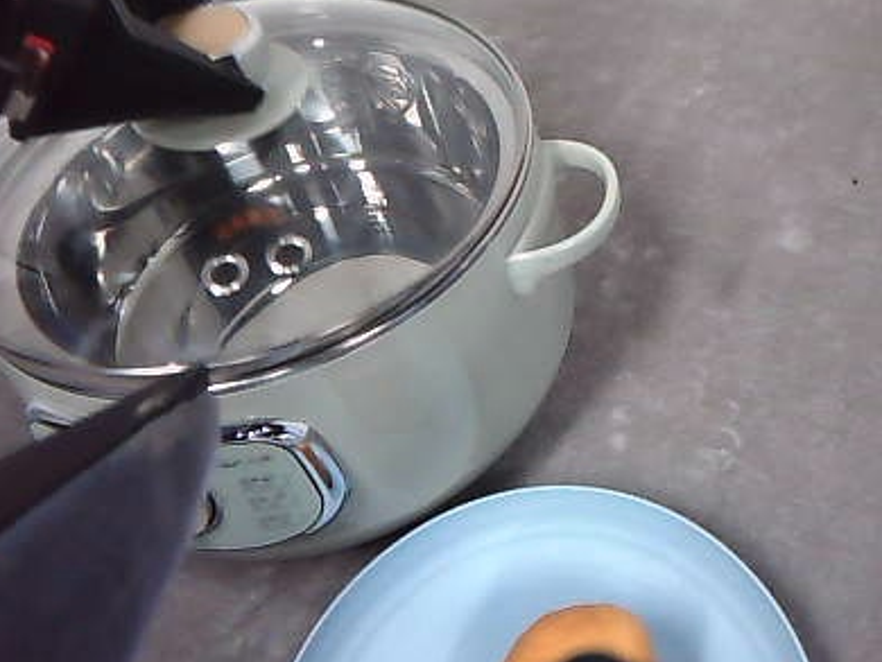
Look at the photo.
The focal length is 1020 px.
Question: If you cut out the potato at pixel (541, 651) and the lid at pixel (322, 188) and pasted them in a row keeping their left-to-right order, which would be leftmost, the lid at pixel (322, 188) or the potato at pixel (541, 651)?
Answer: the lid

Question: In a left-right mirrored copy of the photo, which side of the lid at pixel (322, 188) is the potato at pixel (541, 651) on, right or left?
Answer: left

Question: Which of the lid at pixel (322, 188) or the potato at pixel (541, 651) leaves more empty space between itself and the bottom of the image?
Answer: the lid

